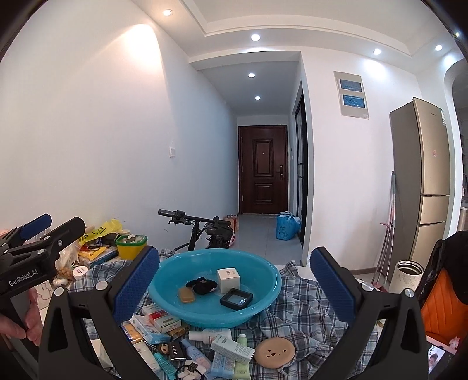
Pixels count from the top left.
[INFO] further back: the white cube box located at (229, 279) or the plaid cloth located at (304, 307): the white cube box
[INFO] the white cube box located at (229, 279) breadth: 6.6 centimetres
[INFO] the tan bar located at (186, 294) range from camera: 44.3 centimetres
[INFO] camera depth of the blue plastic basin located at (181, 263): 53.0 centimetres
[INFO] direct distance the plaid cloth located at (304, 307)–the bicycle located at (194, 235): 79.5 centimetres
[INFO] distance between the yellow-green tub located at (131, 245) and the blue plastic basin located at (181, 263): 27.0 centimetres
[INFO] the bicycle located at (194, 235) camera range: 104.7 centimetres
